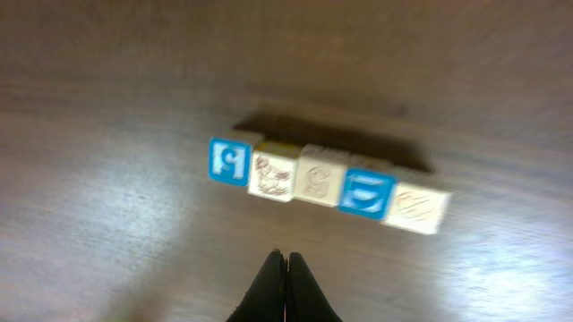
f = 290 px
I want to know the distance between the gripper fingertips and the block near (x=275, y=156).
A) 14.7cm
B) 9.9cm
B)
